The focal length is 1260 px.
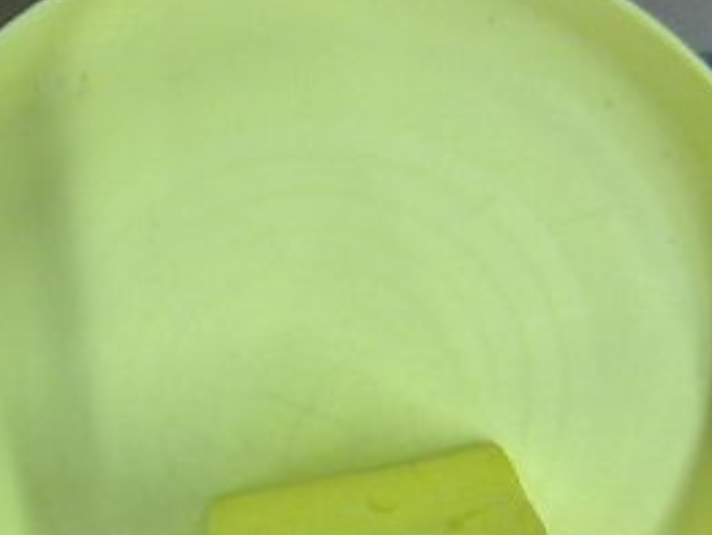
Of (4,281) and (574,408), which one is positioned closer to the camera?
(4,281)

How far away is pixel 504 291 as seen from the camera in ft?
0.831

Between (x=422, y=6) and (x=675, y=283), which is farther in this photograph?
(x=675, y=283)

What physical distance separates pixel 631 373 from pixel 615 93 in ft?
0.187

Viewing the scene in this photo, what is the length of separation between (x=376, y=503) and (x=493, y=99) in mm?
79

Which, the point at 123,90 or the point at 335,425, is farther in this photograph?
the point at 335,425

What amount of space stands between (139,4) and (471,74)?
62 mm

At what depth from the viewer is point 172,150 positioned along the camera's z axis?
9.26 inches

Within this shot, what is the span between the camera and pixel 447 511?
23.6 cm

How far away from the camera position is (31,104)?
0.224 meters

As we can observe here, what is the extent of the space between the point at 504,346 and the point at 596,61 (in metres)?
0.057

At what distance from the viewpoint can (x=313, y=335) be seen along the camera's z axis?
0.823 feet

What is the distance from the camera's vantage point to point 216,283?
245 millimetres

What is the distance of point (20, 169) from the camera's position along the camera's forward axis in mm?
229

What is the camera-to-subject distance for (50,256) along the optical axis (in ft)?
0.773

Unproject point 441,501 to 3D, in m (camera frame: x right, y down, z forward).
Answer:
(0.016, 0.044, 0.241)

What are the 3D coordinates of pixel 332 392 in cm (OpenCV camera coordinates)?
(-0.5, 2.5, 25.4)

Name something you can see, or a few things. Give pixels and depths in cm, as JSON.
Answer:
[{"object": "yellow plate", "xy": [322, 348], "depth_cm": 25.2}]
